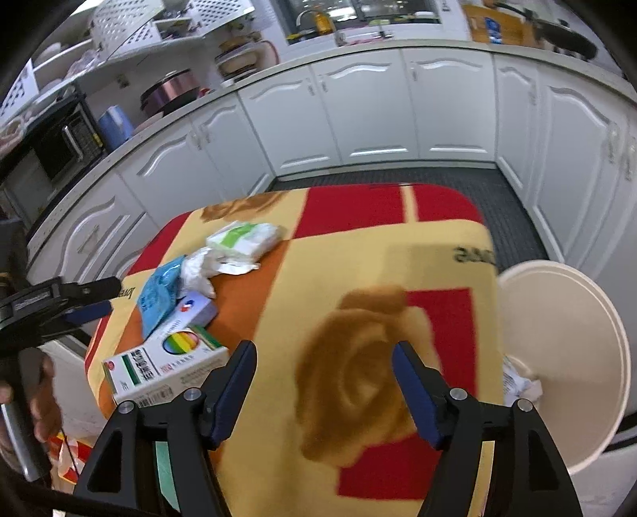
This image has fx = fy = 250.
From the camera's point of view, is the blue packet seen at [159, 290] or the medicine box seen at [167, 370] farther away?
the blue packet
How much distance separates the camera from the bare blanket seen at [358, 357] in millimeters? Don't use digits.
one hundred sixty-nine millimetres
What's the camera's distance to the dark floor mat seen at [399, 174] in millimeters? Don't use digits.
one thousand two hundred twenty-four millimetres
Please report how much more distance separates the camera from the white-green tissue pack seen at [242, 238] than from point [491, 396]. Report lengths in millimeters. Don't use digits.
one hundred thirty-six millimetres
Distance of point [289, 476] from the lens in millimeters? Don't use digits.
one hundred twenty-six millimetres
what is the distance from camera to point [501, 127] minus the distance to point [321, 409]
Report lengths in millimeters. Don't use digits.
six hundred thirty-four millimetres
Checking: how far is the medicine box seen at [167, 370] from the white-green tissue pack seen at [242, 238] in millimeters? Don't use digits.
one hundred sixty-two millimetres
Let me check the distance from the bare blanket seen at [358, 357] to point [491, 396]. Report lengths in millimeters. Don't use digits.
one hundred two millimetres
